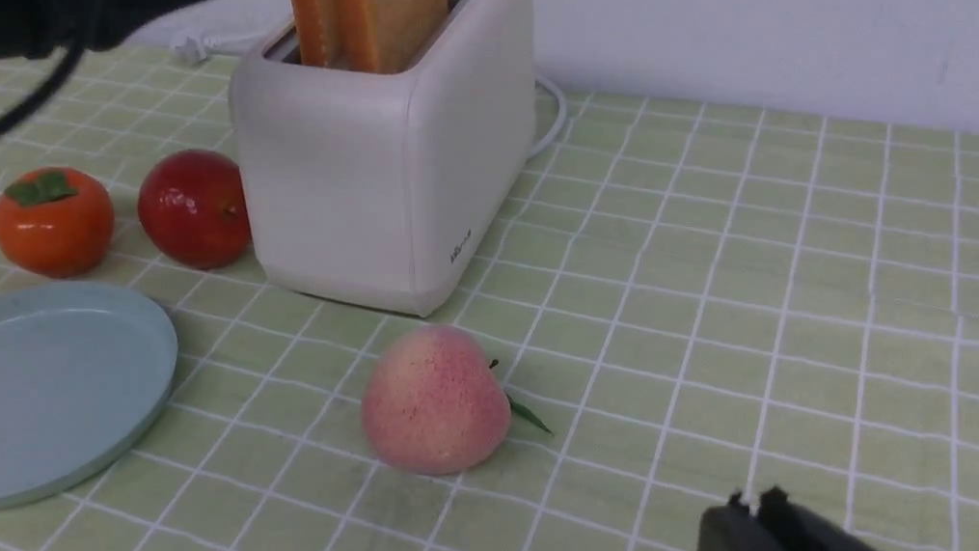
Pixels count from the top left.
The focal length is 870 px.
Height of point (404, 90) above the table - 6.5 inches
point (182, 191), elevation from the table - 2.6 inches
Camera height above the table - 14.9 inches
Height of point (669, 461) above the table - 0.0 inches
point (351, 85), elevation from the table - 6.5 inches
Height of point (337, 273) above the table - 1.8 inches
